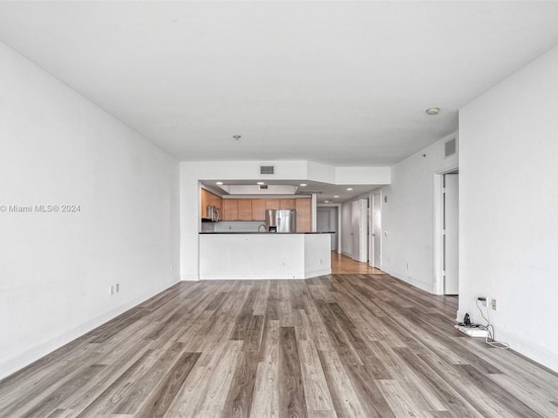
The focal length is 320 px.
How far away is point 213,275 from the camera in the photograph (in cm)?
698

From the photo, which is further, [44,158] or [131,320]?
[131,320]

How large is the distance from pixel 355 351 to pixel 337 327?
72cm

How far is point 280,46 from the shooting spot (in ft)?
8.17

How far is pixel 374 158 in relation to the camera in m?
6.73

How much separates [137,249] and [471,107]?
15.4 ft

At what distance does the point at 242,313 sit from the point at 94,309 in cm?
176

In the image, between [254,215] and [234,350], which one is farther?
[254,215]

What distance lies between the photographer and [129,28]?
2.26 m

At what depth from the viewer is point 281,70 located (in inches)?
113

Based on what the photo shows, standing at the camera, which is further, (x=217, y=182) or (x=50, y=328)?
(x=217, y=182)

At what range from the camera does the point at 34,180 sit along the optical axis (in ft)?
9.09

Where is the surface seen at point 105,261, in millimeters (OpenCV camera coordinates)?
(-2081, 633, 3837)

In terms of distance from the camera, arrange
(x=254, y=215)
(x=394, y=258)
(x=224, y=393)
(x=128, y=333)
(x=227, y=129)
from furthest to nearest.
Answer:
(x=254, y=215)
(x=394, y=258)
(x=227, y=129)
(x=128, y=333)
(x=224, y=393)

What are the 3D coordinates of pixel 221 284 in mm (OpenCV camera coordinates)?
(-1155, 1515, 6405)

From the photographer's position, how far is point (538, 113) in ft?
9.09

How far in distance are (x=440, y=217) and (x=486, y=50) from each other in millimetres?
3273

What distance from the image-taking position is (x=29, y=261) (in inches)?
106

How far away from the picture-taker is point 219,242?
7.02m

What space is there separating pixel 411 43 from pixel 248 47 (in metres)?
1.25

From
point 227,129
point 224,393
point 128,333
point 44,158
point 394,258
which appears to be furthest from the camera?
point 394,258

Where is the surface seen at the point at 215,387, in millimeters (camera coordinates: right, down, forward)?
(-463, 1291, 2325)

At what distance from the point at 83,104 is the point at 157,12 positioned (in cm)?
192
